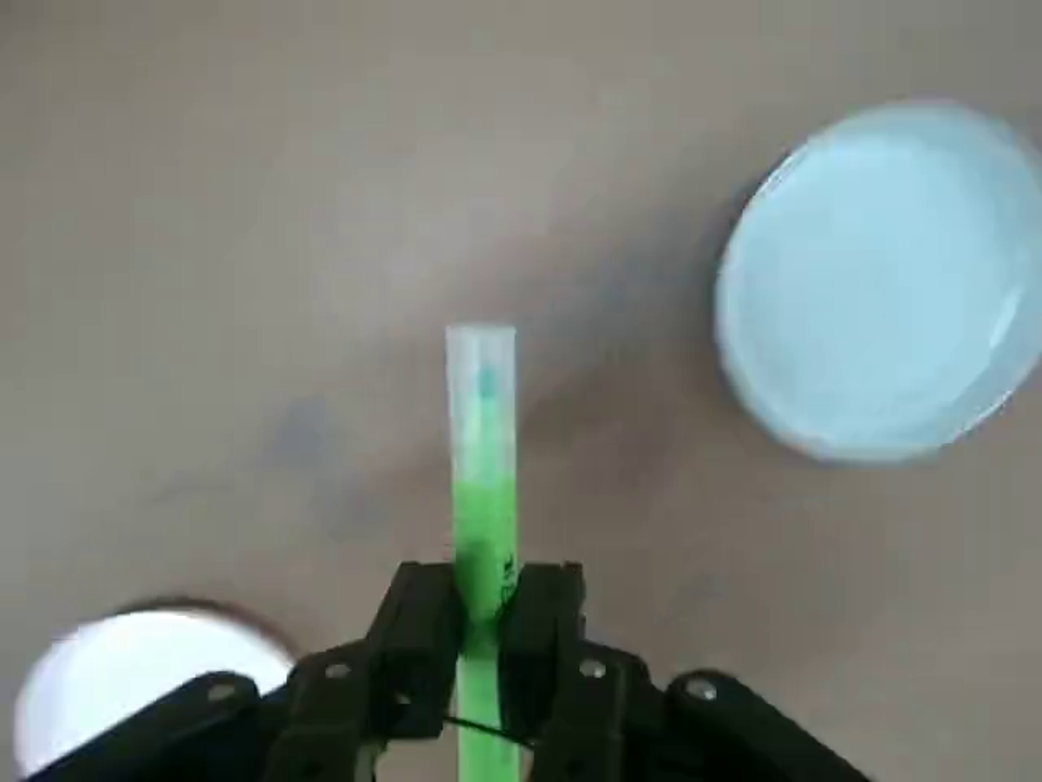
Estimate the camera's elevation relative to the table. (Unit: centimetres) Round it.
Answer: 35 cm.
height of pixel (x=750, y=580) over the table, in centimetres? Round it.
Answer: 0 cm.
